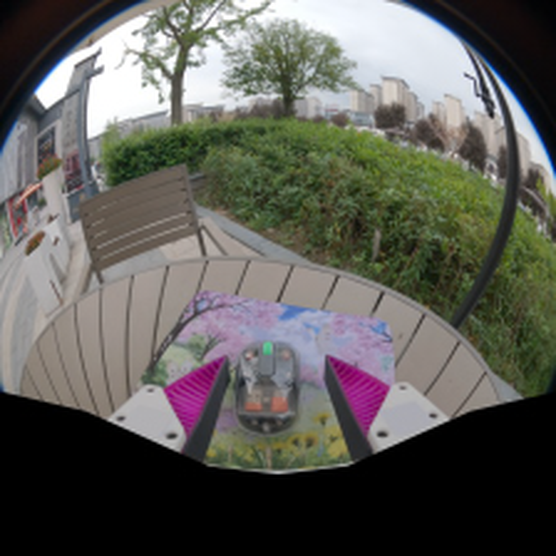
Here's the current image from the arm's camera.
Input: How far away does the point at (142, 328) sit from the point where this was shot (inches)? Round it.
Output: It's about 10 in away.
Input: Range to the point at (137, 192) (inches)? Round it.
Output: Close to 26 in.
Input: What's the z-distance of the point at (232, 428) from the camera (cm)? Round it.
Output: 16 cm, roughly.
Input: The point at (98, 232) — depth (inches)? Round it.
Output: Roughly 24 in.
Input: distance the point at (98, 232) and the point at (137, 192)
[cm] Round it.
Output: Roughly 23 cm.
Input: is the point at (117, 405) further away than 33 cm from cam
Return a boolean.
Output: false
